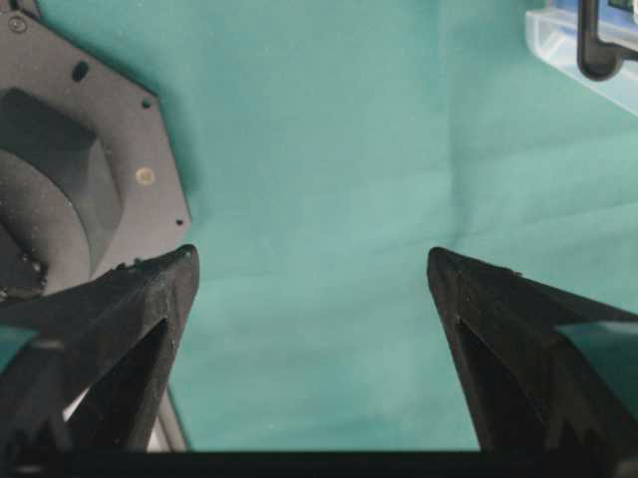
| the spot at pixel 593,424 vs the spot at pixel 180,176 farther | the spot at pixel 180,176 |
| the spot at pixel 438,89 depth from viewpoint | 414 mm |
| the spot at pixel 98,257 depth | 410 mm |
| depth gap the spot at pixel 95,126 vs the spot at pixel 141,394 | 256 mm |
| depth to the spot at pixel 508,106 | 425 mm |
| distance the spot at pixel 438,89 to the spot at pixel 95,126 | 219 mm |
